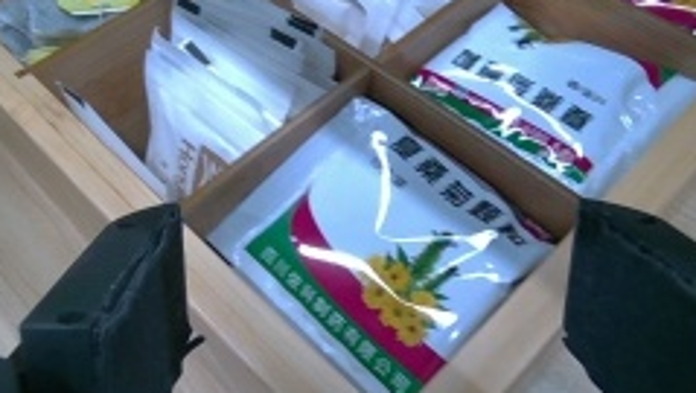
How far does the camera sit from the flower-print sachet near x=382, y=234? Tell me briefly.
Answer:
The distance from the camera to the flower-print sachet near x=382, y=234 is 152 millimeters.
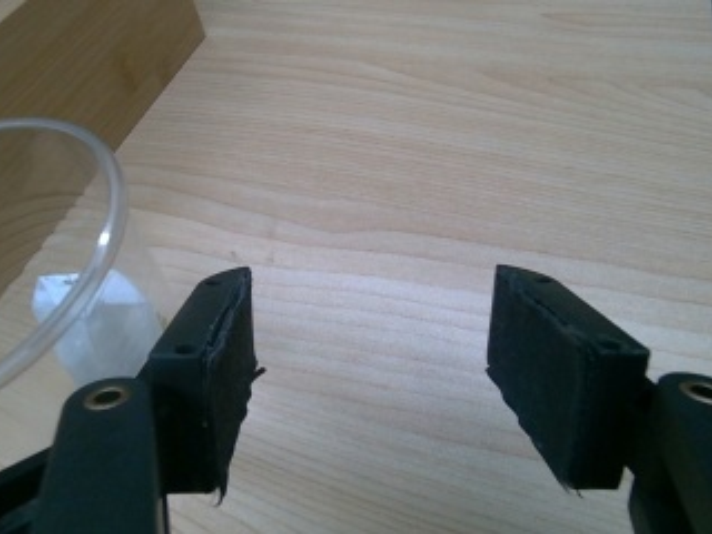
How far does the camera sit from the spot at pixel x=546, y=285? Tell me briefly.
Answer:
The distance from the camera to the spot at pixel x=546, y=285 is 92 millimeters.
